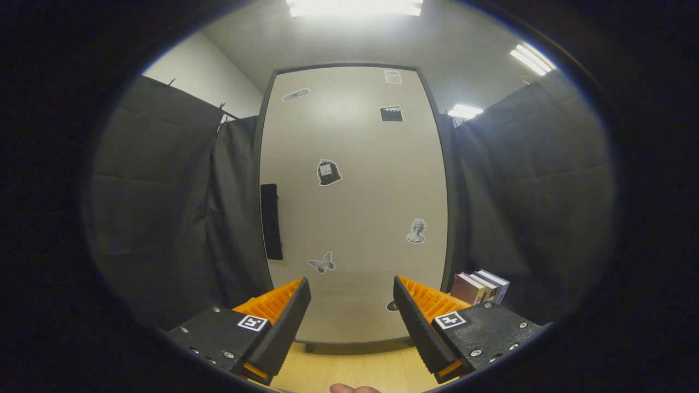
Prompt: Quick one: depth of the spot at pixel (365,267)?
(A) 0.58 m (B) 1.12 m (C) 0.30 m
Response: (C) 0.30 m

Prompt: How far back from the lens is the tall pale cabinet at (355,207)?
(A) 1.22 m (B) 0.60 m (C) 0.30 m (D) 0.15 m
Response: (C) 0.30 m

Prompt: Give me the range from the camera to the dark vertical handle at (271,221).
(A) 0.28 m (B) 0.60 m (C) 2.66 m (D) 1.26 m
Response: (A) 0.28 m

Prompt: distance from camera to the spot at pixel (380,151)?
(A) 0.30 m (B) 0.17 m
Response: (A) 0.30 m

